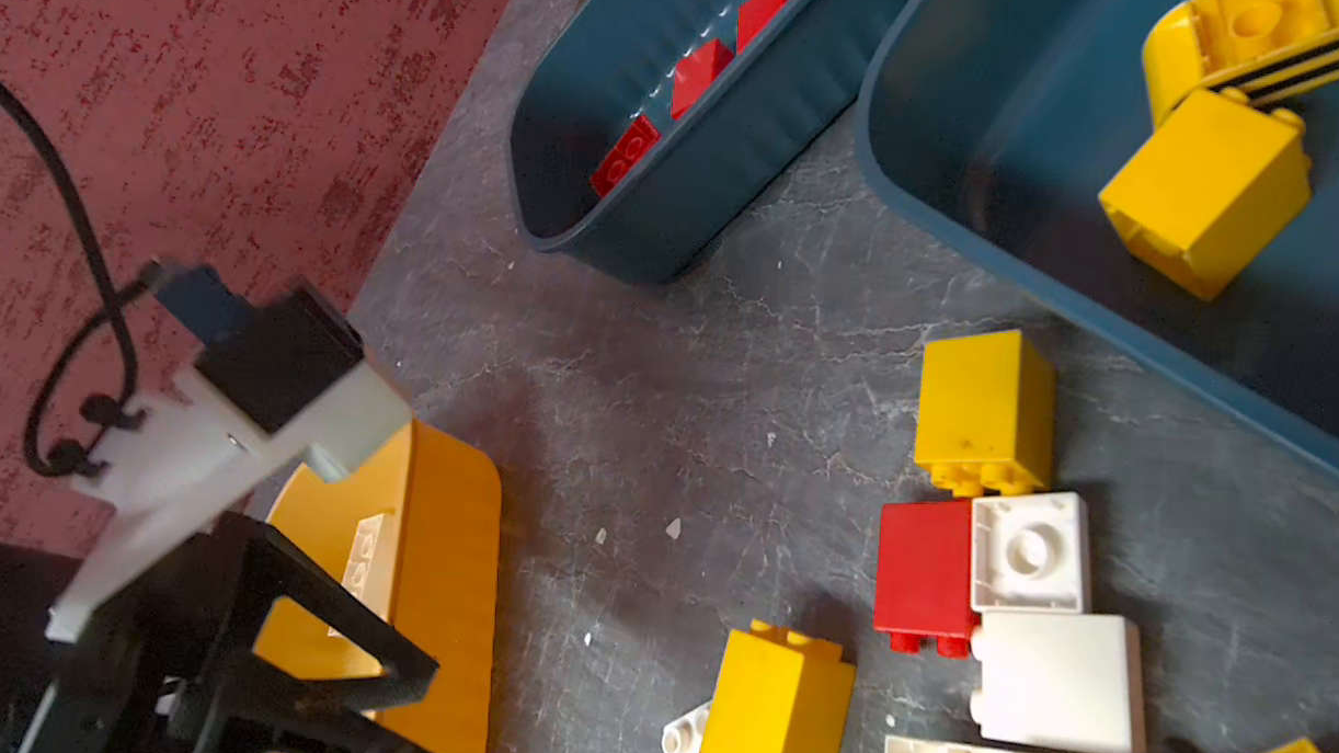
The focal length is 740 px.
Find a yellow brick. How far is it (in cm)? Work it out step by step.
Location: (988, 380)
Edges: (983, 492), (987, 334)
Apparent span = √((987 - 983)² + (492 - 334)²) = 158 px
Actual span ≈ 4.5 cm
Depth = focal length · actual span / apparent span = 740 · 4.5 / 158 = 21.1 cm
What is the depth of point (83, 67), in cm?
56.6
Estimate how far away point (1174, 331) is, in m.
0.22
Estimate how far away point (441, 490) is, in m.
0.37
